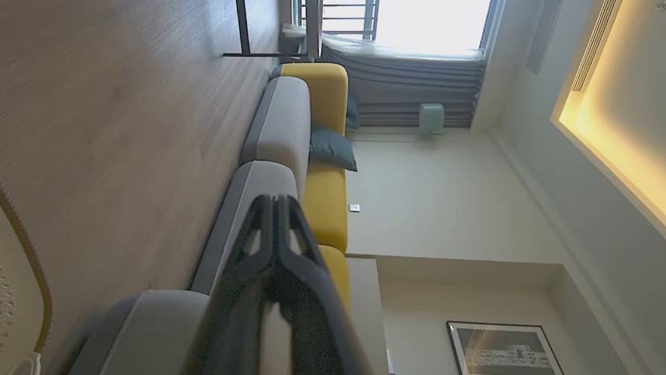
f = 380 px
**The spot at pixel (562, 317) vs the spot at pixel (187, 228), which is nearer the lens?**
The spot at pixel (187, 228)

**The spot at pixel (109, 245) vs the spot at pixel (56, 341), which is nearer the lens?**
The spot at pixel (56, 341)

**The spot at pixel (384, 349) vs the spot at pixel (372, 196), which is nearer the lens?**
The spot at pixel (384, 349)

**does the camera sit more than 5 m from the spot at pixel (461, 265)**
No

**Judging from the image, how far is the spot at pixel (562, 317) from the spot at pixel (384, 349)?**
1.30 m

